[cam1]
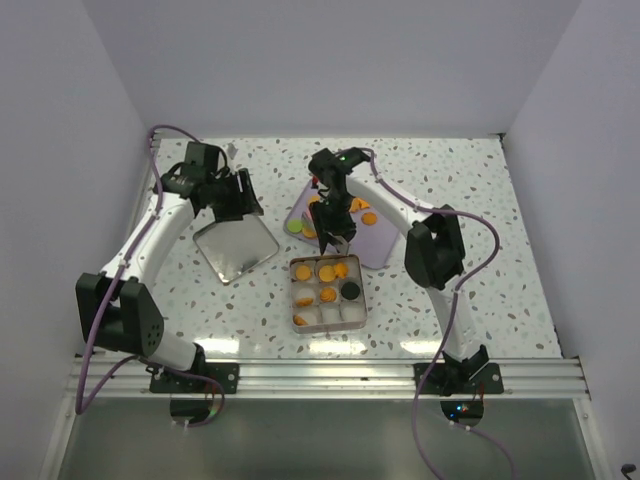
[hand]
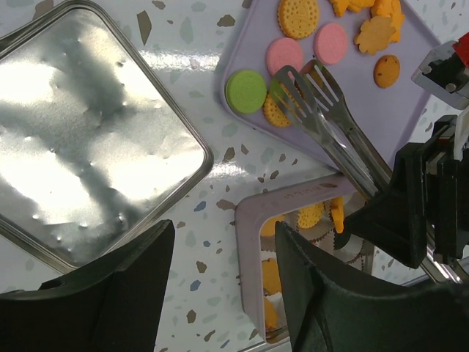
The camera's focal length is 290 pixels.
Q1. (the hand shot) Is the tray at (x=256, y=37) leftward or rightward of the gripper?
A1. Right

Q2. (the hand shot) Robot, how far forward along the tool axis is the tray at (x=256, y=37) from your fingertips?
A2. 22.1 centimetres

